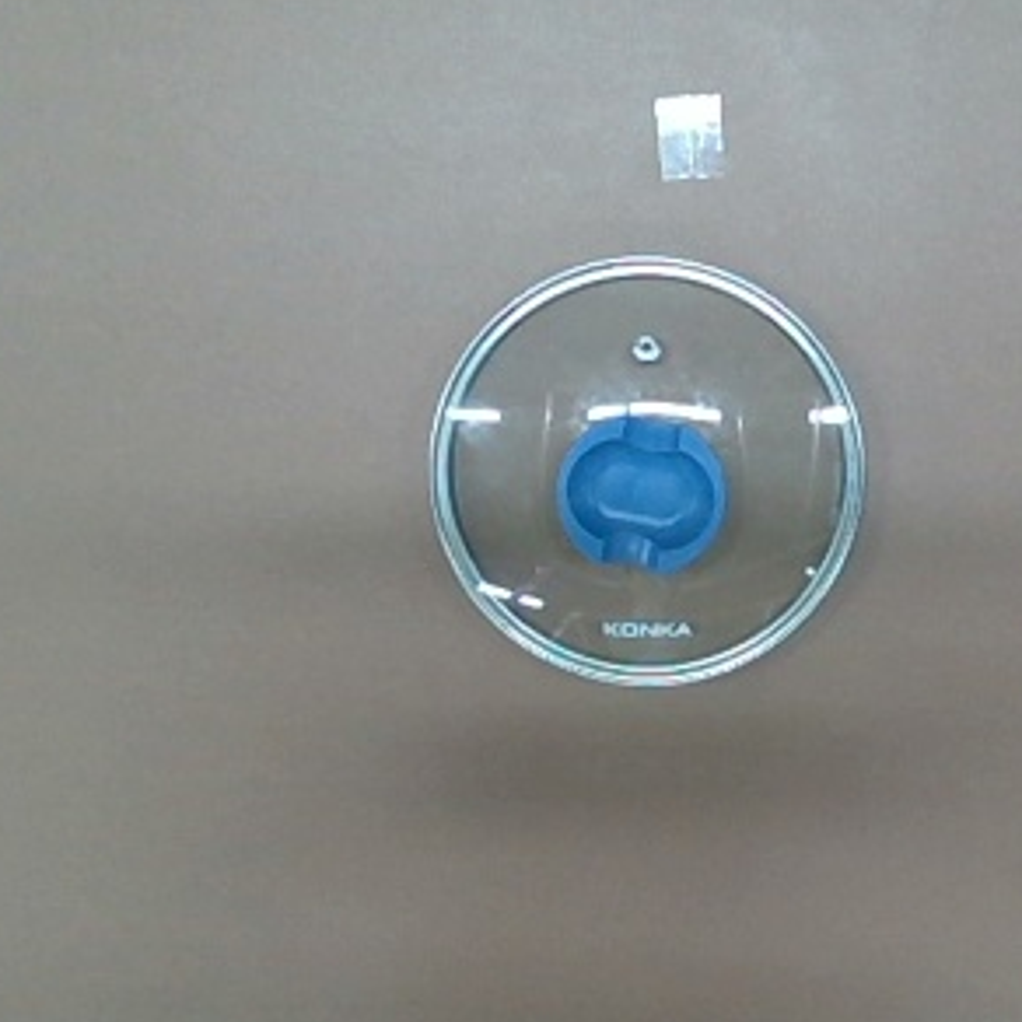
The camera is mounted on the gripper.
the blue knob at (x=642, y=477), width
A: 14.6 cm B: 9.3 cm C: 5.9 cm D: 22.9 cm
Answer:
C
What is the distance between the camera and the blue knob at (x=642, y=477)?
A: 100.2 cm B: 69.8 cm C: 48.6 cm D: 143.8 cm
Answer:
C
